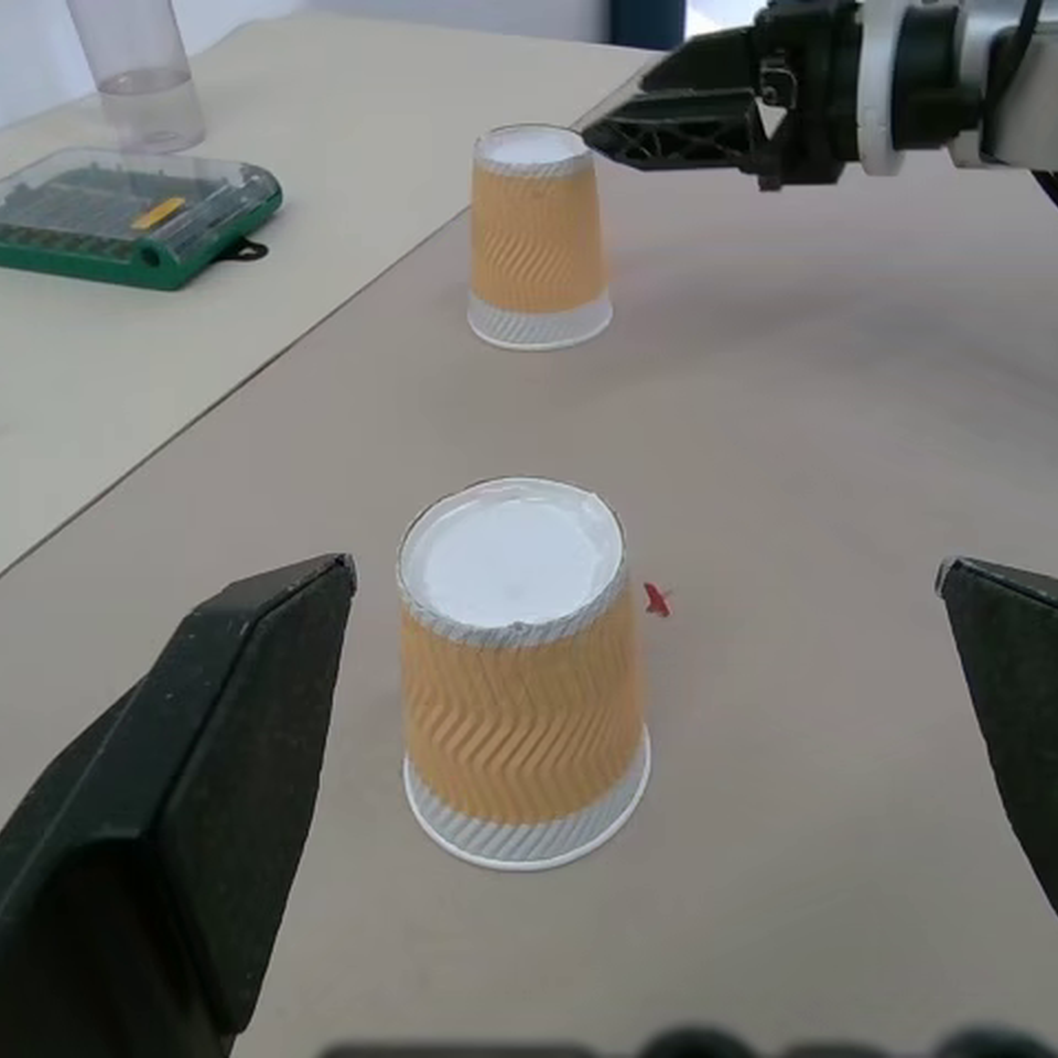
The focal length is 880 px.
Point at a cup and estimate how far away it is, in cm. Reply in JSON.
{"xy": [523, 662], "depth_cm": 18.2}
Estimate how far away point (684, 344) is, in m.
0.402
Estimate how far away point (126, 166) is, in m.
0.520
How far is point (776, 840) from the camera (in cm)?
22.5
